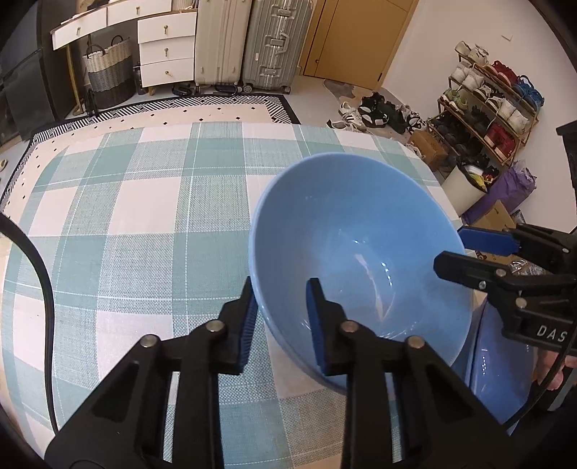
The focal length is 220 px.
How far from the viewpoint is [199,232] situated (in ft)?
0.67

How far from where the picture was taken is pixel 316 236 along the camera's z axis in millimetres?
178

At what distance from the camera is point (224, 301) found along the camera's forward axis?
0.17 meters

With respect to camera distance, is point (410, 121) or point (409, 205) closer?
point (409, 205)

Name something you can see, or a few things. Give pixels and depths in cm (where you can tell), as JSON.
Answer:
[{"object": "light blue bowl", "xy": [361, 235], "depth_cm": 19.3}, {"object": "teal-and-white checked tablecloth", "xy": [126, 217], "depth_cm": 19.3}, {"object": "woven basket", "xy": [108, 72]}, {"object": "shoe rack", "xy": [494, 108]}, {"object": "black cable", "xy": [40, 271]}]

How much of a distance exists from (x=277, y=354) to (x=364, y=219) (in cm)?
14.0

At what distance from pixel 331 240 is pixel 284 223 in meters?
0.06

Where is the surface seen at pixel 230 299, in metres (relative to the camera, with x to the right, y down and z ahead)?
(-0.043, 0.064, 0.176)

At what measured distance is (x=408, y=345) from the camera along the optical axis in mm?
61

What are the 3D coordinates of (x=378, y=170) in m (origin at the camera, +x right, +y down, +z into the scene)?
(0.084, -0.046, 0.172)

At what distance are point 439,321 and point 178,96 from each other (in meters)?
1.72

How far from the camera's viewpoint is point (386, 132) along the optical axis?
145.8 centimetres

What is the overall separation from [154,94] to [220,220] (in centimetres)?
166.8

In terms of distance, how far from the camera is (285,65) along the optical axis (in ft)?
4.17

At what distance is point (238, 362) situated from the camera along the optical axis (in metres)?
0.06

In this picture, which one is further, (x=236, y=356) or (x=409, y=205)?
(x=409, y=205)

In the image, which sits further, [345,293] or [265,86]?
[265,86]

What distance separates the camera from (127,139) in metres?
0.25
